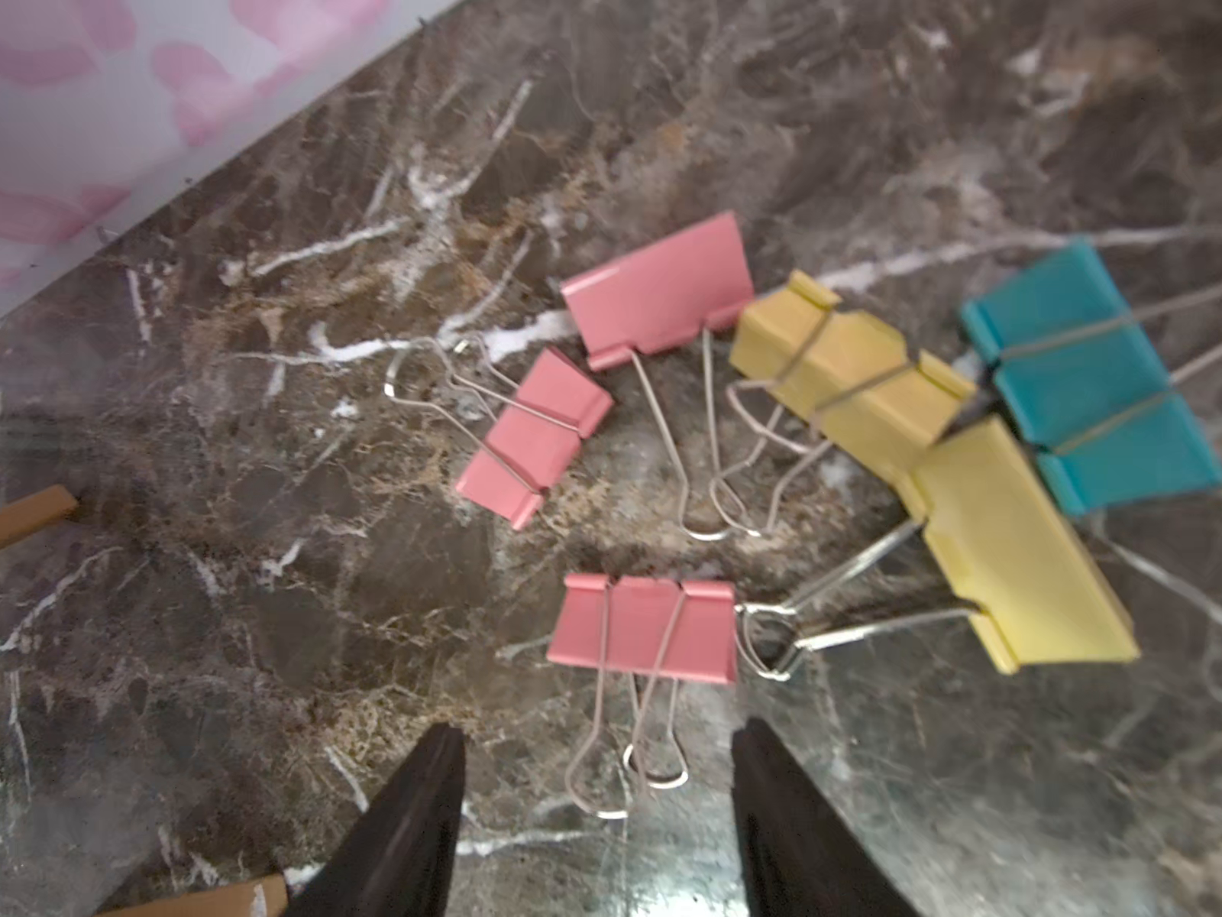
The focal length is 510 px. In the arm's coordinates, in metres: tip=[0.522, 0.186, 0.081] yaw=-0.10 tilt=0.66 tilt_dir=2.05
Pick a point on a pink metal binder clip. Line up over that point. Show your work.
Pink metal binder clip: pixel (643, 627)
Where the gripper would land: (656, 680)
Gap right in the picture ≈ -0.006 m
Gap up in the picture ≈ 0.010 m
Picture right, in the arm's axes = (cos(yaw), sin(yaw)) = (cos(-0.10), sin(-0.10)) = (0.995, -0.100)
Picture up, in the arm's axes = (-sin(yaw), cos(yaw)) = (0.100, 0.995)
Move = gap right × picture right + gap up × picture up = -0.006 × (0.995, -0.100) + 0.010 × (0.100, 0.995) = (-0.005, 0.011) m
Target = tip + move = (0.522, 0.186) + (-0.005, 0.011) = (0.517, 0.197) m
Distance to move = √((-0.005)² + 0.011²) = 0.012 m
Already lined up (within 0.02 m)? 0.012 < 0.02, so yes
